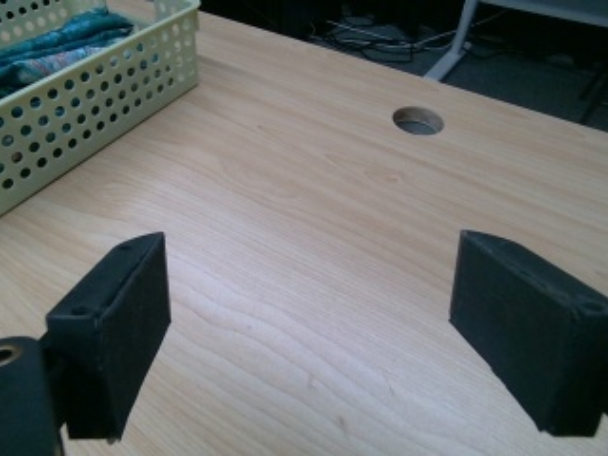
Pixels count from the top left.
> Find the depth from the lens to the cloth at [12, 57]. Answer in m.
~0.288 meters
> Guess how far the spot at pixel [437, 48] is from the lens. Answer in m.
~2.022 meters
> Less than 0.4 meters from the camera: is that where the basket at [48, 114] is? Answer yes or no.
yes
